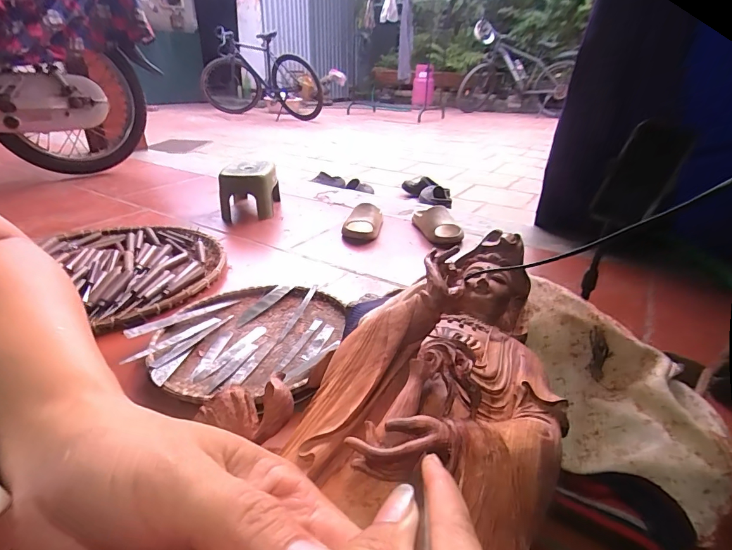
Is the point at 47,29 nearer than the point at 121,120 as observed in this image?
Yes

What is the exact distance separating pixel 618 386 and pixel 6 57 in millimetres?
1672

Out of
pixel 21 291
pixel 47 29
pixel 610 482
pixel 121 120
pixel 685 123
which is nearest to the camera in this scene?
pixel 21 291

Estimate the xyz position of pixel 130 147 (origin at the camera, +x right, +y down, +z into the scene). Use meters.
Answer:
(-0.953, -0.517, 1.652)

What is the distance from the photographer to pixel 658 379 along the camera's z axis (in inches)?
15.18

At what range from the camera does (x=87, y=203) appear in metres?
1.374

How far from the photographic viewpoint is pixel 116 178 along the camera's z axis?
1662 mm

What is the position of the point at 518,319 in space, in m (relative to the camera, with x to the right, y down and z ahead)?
(0.137, 0.040, 0.368)

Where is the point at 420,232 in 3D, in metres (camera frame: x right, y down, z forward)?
(0.159, -0.124, 1.184)

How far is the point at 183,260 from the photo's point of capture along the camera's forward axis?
0.977 meters

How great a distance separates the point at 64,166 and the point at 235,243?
93.5cm

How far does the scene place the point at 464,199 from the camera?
1867 mm

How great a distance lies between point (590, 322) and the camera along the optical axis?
1.352 feet

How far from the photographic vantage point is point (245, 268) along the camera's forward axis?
101.0cm

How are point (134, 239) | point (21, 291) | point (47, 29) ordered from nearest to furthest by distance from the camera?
point (21, 291) < point (134, 239) < point (47, 29)

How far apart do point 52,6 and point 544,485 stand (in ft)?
5.602

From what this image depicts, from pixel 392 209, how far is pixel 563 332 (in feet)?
3.376

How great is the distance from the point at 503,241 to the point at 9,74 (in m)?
1.704

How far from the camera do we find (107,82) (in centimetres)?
169.8

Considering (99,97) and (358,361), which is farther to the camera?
(99,97)

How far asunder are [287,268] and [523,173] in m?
1.611

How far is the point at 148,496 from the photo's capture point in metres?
0.112

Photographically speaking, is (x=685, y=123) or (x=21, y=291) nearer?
(x=21, y=291)
